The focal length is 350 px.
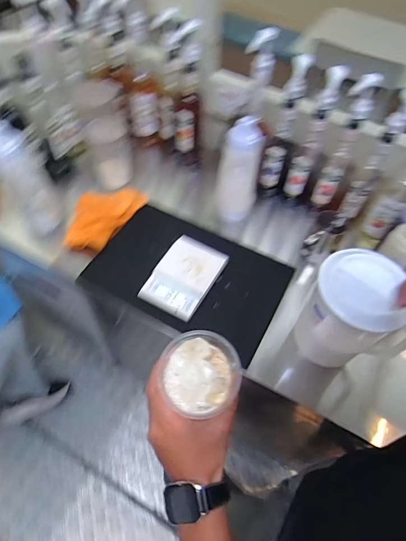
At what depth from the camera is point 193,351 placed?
41.8cm

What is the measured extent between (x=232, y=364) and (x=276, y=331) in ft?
1.480

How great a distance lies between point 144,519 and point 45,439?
1.550ft

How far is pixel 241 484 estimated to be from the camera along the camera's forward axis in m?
1.300

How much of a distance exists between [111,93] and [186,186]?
33.1 cm

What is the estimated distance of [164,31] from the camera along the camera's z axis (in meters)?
0.829

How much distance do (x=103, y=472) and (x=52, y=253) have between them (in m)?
0.896

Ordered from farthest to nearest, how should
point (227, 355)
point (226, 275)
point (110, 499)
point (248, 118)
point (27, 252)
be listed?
point (110, 499) > point (27, 252) > point (226, 275) > point (248, 118) > point (227, 355)

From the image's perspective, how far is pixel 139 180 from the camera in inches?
41.53

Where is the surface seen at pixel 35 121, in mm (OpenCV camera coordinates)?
(-430, -384, 907)

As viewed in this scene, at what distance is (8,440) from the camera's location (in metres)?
1.322

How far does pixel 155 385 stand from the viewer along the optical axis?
38.6cm

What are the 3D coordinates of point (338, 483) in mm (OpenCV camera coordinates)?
(180, 283, 469)

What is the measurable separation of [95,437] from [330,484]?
1140 millimetres

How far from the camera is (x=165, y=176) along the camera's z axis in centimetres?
106.4

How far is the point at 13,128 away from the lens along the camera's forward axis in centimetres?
74.7

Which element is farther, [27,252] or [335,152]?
[27,252]

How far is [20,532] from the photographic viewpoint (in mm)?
1185

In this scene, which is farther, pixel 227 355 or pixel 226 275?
pixel 226 275

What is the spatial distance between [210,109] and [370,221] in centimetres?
52.3

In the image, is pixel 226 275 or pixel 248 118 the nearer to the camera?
pixel 248 118

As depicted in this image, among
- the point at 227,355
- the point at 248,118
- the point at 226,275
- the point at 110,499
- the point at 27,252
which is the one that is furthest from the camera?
the point at 110,499

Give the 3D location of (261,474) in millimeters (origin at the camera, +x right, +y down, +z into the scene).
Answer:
(218, 766, 1323)
